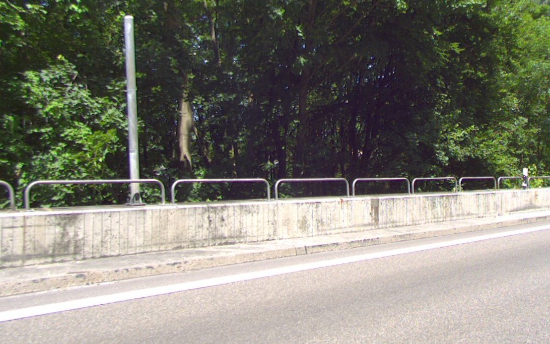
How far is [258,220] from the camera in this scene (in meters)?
8.93

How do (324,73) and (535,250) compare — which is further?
(324,73)

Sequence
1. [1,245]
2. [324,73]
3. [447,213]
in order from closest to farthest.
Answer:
[1,245] < [447,213] < [324,73]

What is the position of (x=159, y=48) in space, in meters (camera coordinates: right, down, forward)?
(-3.04, -3.14, 13.14)

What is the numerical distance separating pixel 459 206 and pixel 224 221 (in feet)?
23.8

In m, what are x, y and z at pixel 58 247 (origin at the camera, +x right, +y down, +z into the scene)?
(-2.92, 0.99, 6.86)

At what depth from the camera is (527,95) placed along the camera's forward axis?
82.1 feet

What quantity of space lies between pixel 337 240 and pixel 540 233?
215 inches

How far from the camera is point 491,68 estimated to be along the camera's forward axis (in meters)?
21.9

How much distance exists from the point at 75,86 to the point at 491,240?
1023 centimetres

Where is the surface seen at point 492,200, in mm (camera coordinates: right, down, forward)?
(6259, 797, 13918)

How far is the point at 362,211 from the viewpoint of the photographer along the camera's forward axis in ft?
34.7

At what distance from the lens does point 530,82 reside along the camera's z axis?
1026 inches

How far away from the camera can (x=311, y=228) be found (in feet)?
31.8

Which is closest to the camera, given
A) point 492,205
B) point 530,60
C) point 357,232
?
point 357,232

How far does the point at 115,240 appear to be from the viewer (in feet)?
24.1

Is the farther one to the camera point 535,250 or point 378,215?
point 378,215

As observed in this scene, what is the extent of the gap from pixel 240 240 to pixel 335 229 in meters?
2.34

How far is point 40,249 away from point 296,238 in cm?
435

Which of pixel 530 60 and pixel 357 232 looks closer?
pixel 357 232

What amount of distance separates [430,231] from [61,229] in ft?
24.6

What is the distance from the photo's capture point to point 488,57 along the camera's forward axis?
70.3 ft

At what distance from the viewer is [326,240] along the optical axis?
9052 millimetres
